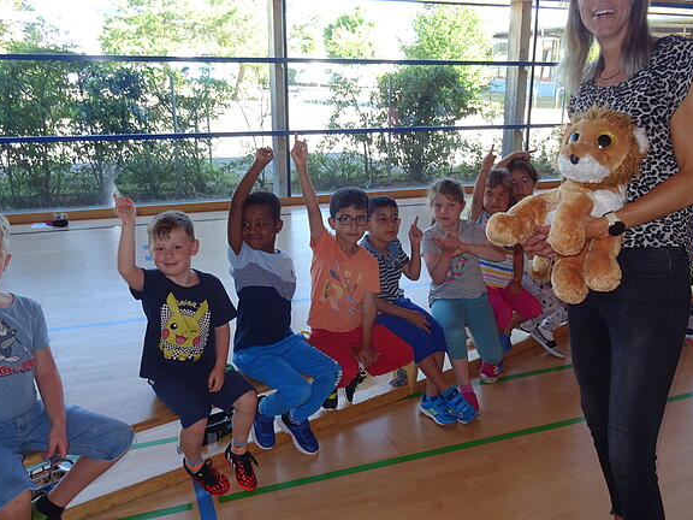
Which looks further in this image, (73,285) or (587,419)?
(73,285)

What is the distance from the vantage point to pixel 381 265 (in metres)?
2.38

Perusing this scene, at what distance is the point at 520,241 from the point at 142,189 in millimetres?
6092

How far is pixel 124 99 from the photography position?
6.61 meters

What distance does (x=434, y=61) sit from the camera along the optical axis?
5.86 meters

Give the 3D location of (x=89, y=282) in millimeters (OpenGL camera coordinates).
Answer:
(-1571, -137, -3932)

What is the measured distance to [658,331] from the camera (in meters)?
1.14

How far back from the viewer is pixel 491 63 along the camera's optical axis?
6.32 meters

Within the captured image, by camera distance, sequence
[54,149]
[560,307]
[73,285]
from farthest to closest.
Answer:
[54,149]
[73,285]
[560,307]

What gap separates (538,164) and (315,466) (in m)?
6.99

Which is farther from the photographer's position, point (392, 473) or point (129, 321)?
point (129, 321)

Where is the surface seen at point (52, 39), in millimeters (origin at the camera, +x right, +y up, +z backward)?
(-2938, 2210, -6441)

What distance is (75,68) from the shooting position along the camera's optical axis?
250 inches

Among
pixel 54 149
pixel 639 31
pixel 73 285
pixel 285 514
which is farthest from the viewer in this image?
pixel 54 149

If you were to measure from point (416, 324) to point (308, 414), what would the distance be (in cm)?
54

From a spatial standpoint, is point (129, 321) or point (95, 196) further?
point (95, 196)

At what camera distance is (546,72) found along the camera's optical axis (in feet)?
23.5

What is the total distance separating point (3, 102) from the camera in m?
6.21

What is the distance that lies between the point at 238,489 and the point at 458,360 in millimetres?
926

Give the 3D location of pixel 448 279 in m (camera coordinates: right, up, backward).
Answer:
(0.41, -0.08, -2.49)

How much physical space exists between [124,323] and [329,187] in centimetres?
465

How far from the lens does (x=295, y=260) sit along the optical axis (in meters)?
4.33

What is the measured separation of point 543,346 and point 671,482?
1031 millimetres
